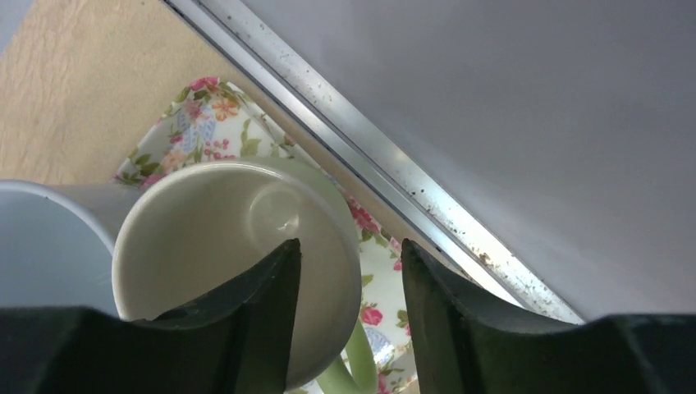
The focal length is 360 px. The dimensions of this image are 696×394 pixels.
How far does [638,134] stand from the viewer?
231 millimetres

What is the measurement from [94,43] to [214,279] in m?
0.165

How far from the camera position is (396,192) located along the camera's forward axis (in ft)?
0.769

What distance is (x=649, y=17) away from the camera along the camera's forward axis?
0.217m

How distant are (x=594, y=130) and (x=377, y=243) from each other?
0.535 ft

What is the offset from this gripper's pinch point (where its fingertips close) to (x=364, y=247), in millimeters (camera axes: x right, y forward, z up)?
(8, 68, -1)

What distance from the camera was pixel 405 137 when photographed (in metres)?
0.245

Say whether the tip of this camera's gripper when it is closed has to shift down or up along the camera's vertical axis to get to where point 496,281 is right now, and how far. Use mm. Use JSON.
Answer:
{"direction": "down", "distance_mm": 27}

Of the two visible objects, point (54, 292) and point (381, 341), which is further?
point (381, 341)

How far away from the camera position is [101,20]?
0.682 ft

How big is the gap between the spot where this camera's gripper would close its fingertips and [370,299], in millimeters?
82

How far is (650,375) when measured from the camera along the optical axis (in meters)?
0.030

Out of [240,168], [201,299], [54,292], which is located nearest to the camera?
[201,299]

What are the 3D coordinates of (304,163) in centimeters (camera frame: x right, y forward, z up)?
(-2.8, 20.1, 2.1)

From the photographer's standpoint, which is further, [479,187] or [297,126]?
[479,187]

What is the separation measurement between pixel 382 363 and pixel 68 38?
27.8 cm

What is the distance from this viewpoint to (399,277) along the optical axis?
0.218 metres

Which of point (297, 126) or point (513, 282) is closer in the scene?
point (297, 126)

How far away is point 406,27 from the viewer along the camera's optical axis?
231 millimetres

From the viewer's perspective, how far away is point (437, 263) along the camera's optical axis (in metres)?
0.111

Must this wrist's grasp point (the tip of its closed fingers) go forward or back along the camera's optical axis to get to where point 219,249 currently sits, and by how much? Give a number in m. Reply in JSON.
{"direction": "forward", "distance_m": 0.027}

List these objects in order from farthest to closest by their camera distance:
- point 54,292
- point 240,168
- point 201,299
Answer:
point 54,292 > point 240,168 > point 201,299

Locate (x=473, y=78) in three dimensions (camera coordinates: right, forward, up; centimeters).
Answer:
(7.9, 23.4, 8.1)

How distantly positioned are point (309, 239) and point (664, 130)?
0.783ft

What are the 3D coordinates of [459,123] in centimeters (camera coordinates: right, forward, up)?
(7.1, 24.1, 5.3)

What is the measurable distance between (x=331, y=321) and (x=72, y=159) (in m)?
0.207

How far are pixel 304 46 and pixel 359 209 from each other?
4.73 inches
